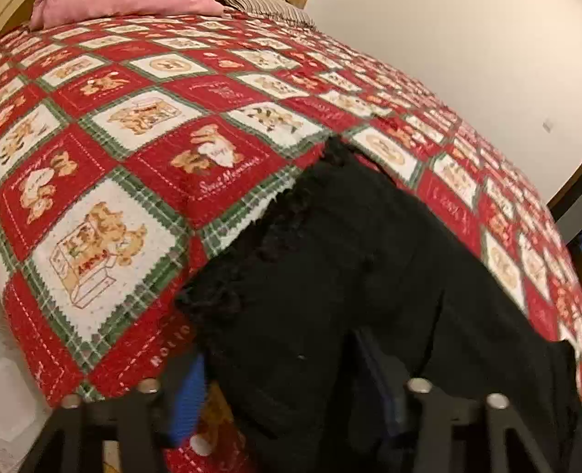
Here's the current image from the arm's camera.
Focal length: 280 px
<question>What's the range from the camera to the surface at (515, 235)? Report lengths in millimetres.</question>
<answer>Maybe 319 millimetres.</answer>
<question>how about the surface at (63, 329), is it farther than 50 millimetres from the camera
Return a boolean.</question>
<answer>true</answer>
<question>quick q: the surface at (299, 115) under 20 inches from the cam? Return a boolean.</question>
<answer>true</answer>
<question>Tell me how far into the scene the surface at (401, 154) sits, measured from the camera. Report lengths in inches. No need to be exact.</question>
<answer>The depth is 11 inches.</answer>
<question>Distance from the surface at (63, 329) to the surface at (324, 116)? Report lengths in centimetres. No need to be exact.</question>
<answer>~28 centimetres</answer>
